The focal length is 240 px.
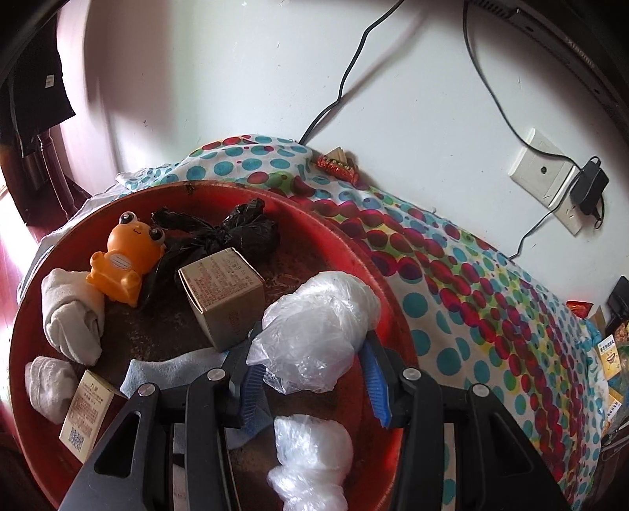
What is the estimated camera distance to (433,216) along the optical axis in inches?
12.64

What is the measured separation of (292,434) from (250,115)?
16.69 inches

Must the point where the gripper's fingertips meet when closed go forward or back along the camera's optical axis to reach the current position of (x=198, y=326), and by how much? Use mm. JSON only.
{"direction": "forward", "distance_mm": 35}

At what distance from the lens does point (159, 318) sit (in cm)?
15.9

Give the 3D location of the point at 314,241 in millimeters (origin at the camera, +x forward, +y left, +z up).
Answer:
(213, -1, 23)

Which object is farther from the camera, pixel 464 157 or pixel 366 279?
pixel 464 157

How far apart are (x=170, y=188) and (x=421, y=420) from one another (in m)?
0.257

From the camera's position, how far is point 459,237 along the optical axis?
0.307 meters

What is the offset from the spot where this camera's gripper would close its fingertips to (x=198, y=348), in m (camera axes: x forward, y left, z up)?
(0.025, 0.084, -0.022)

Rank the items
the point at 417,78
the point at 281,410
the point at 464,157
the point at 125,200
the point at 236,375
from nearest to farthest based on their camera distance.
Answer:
the point at 236,375 < the point at 281,410 < the point at 125,200 < the point at 417,78 < the point at 464,157

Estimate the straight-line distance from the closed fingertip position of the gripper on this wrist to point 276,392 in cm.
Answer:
5.7

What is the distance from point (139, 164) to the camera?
1.778ft

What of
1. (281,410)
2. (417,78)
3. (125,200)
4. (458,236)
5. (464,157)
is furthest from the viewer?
(458,236)

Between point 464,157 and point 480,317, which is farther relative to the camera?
point 464,157

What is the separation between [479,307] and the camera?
0.762 feet

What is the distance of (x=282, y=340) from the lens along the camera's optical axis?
0.088 m

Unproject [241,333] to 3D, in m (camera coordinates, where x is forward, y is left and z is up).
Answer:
(0.152, 0.048, -0.044)

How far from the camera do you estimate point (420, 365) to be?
17.9 centimetres

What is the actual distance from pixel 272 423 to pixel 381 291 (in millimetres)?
119

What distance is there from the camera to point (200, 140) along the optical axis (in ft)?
1.350

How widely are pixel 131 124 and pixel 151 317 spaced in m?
0.645

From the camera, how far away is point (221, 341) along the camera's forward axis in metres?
0.142

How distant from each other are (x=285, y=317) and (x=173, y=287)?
108 mm

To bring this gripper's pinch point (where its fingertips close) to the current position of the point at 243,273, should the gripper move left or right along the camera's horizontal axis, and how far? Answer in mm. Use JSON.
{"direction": "left", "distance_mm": 44}

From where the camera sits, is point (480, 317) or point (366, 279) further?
point (480, 317)

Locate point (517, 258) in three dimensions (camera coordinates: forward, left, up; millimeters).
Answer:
(304, -346, 15)

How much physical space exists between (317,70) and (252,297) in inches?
12.33
